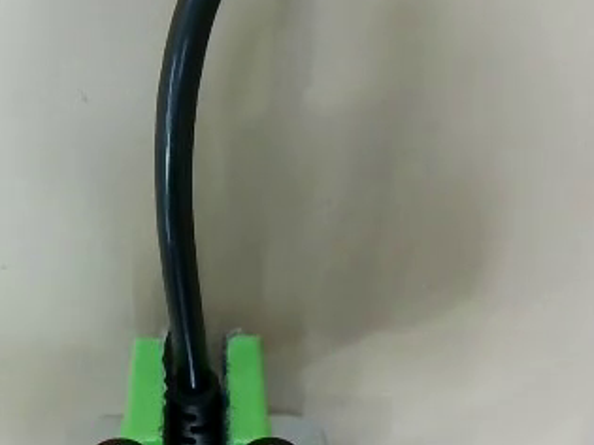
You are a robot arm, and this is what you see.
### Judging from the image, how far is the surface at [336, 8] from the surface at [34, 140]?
7.1 centimetres

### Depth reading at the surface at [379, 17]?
14.0 centimetres

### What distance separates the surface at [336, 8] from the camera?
13.8 centimetres

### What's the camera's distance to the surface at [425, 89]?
14.7 centimetres

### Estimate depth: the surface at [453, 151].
15.3 centimetres

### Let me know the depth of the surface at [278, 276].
15.8 centimetres

